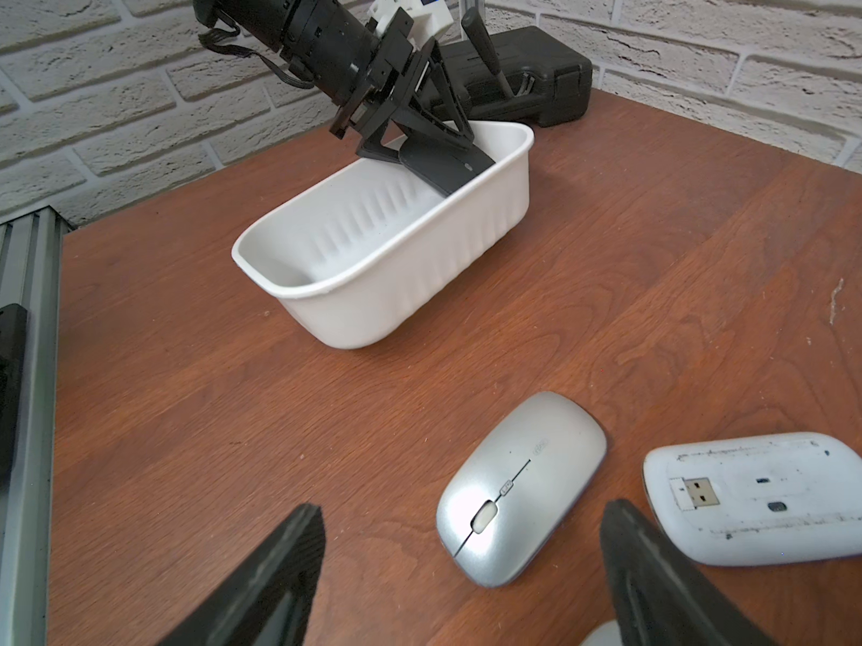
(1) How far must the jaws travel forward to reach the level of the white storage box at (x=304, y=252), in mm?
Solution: 247
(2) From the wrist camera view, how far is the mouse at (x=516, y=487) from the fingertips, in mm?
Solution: 110
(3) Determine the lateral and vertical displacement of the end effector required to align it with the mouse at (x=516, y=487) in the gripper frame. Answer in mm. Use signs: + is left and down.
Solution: -27, 76
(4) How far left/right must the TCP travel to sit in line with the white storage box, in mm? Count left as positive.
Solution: 144
